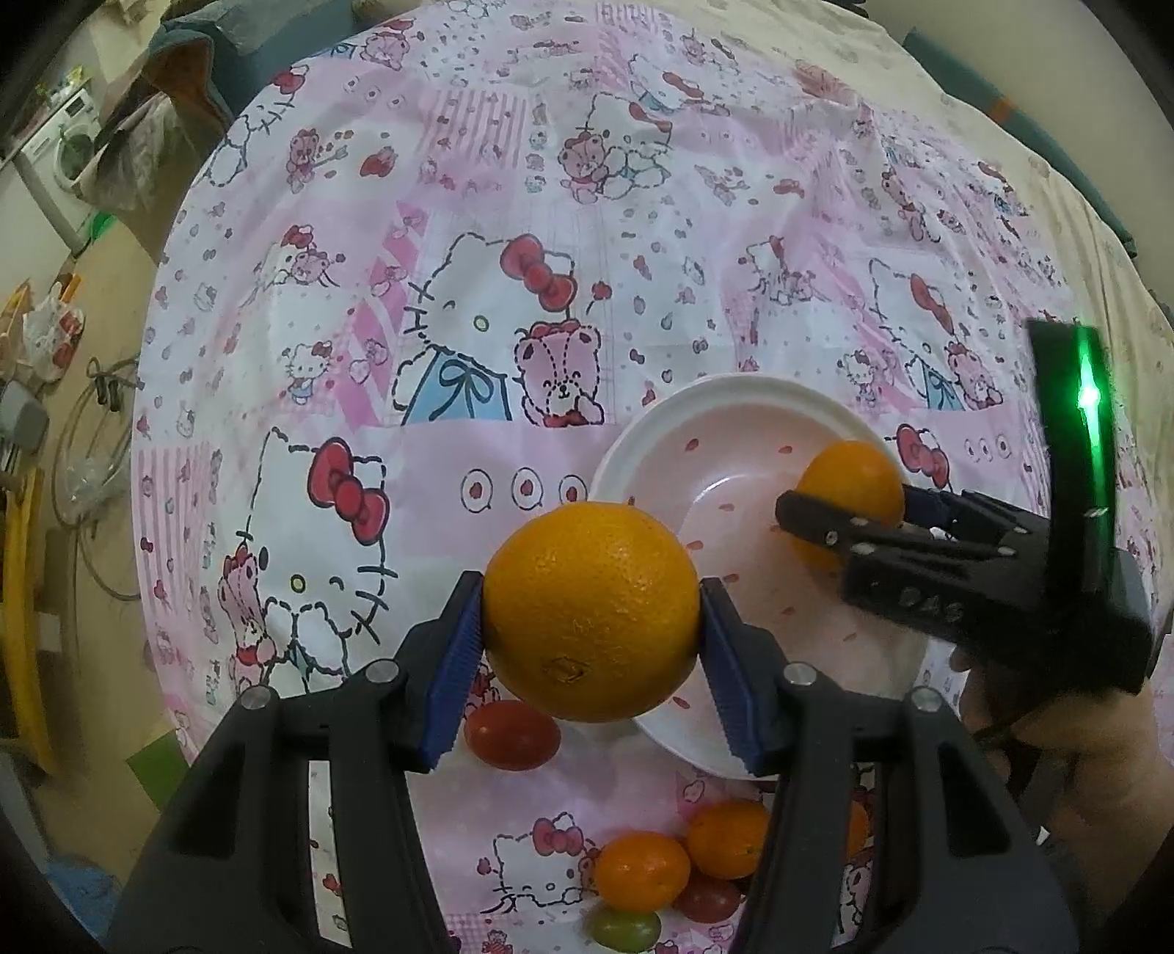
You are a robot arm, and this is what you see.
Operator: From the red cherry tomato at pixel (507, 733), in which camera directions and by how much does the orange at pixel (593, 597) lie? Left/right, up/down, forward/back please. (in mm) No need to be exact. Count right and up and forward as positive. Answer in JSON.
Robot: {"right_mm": 33, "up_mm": 74, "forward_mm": -56}
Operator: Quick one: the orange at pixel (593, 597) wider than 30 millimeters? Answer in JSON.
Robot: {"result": true}
